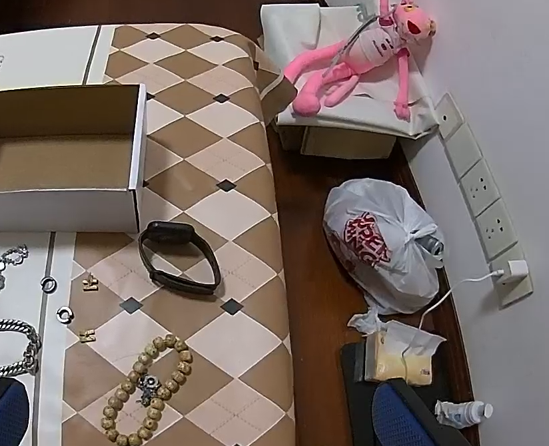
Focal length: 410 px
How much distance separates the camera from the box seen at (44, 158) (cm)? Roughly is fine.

Depth: 36 centimeters.

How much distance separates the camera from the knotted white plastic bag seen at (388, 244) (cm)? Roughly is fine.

Depth: 72 centimeters.

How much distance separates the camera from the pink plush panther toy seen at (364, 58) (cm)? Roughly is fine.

Depth: 88 centimeters.

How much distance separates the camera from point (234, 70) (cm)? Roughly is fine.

Depth: 48 centimeters.

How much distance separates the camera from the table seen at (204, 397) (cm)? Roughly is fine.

Depth: 29 centimeters.

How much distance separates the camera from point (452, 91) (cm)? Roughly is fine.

Depth: 78 centimeters.

